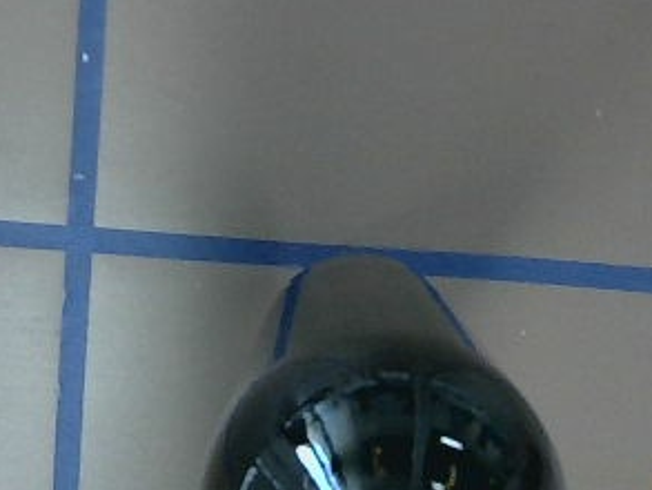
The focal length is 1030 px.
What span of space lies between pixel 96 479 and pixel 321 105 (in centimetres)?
16.9

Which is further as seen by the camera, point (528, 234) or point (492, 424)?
point (528, 234)

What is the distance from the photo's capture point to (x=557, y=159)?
390mm

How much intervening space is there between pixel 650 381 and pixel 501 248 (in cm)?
8.1

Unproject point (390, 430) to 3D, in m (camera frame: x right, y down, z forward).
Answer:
(0.012, 0.036, 0.198)

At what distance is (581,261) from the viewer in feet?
1.300

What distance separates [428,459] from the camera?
0.641 feet

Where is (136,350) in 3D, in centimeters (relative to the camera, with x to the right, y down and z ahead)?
(-7.2, 4.1, 39.3)

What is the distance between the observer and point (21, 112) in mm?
377

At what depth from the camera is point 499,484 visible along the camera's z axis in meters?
0.199

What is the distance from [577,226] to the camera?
394 mm

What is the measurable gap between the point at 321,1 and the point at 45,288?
14.8 centimetres

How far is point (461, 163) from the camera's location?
38.8 cm

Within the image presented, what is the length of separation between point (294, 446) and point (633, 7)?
252 mm

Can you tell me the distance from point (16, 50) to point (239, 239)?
10.6 centimetres

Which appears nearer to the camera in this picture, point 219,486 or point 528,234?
point 219,486

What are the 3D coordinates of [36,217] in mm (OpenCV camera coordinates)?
(-108, -10, 383)

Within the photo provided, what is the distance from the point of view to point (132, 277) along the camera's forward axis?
0.389 metres

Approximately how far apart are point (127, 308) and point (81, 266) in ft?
0.077

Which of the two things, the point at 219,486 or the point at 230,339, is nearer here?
the point at 219,486

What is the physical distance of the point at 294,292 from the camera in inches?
13.66
